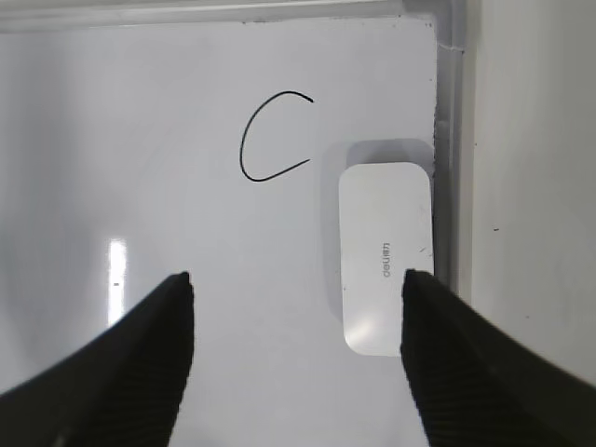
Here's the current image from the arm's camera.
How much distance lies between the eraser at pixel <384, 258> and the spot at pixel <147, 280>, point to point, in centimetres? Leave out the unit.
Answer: 18.9
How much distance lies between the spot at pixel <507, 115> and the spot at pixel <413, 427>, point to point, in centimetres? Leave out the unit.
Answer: 23.3
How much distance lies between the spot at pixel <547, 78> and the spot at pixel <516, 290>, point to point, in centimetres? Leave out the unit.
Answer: 14.8
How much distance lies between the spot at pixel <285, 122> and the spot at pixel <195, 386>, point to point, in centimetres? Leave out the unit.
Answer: 21.8
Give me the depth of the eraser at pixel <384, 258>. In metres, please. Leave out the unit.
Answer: 0.329
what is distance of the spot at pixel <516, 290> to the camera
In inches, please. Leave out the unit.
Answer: 12.7
